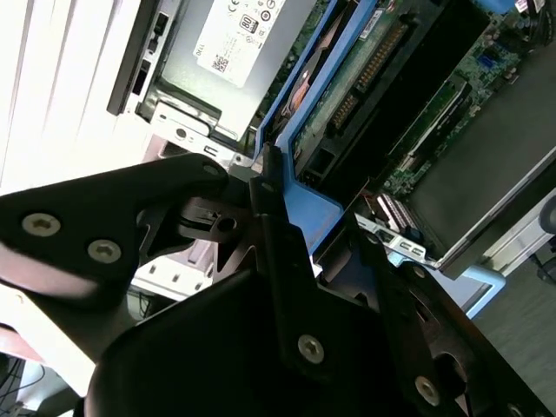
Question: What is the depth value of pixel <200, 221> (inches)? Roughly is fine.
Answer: 4 inches

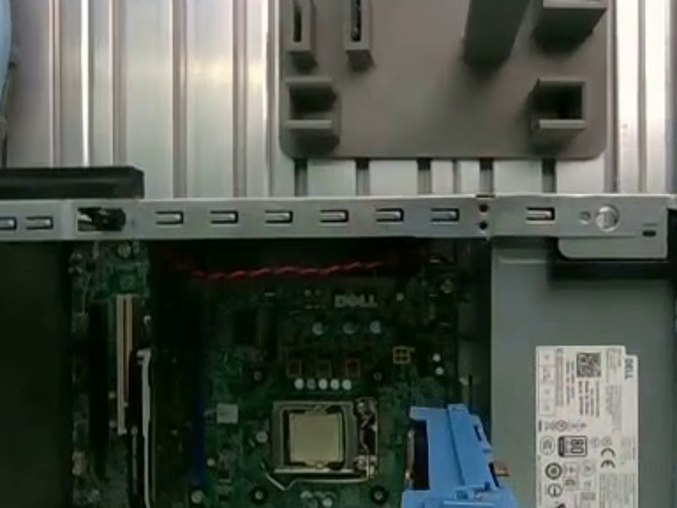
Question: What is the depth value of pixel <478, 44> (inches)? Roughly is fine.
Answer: 16 inches

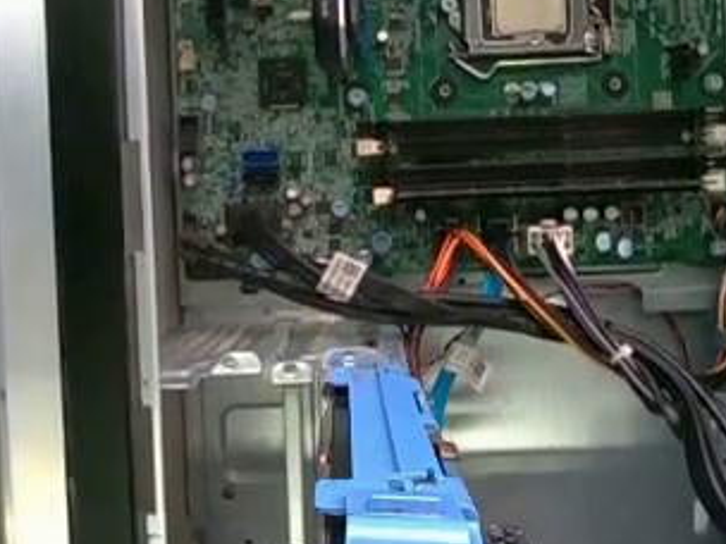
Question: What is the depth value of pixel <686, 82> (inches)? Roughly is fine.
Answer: 16 inches

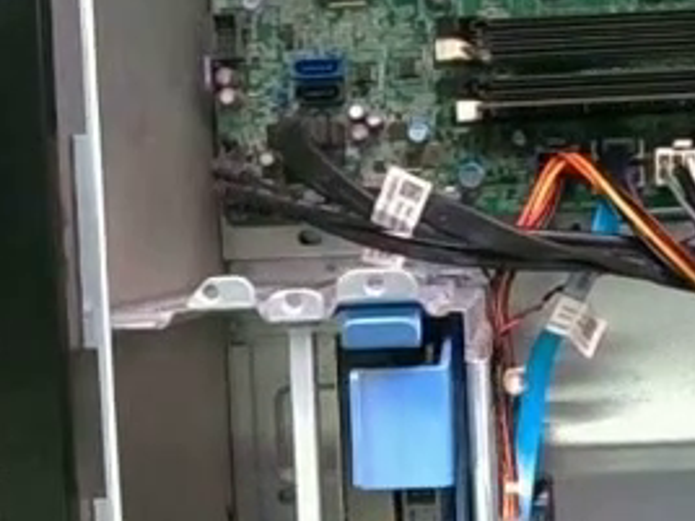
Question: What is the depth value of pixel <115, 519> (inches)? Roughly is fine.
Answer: 9 inches

